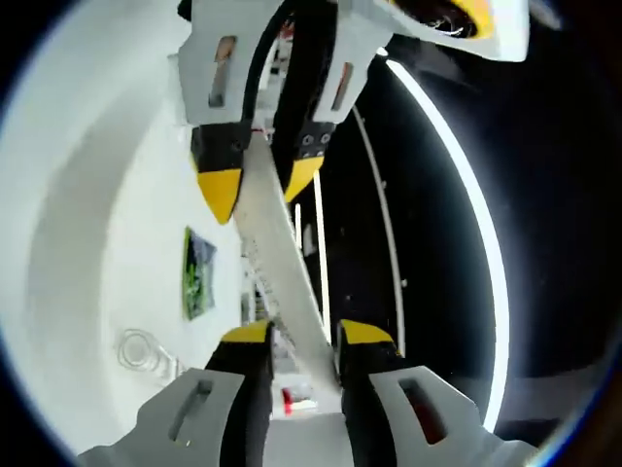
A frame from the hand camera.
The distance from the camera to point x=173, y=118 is 15.5 cm.
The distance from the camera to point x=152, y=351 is 9.2 cm.
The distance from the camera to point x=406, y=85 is 205.3 cm.
